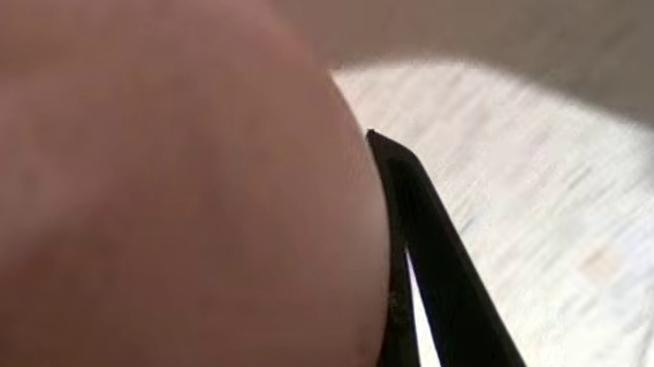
How far apart, point to point, are the point at [511, 239] and the point at [615, 242] in meters? Answer: 0.023
Depth estimate for the point at [287, 6], please. Answer in meters. Answer: 0.183
How far would I have to move to get from the point at [287, 6] to the point at [611, 230] in a straight line in meters? Answer: 0.092
Tell me how far into the scene the point at [611, 230] sits, measured from the camera. Answer in meters. Answer: 0.174
Looking at this photo, what's the depth of the point at [615, 242] in meters? Answer: 0.174
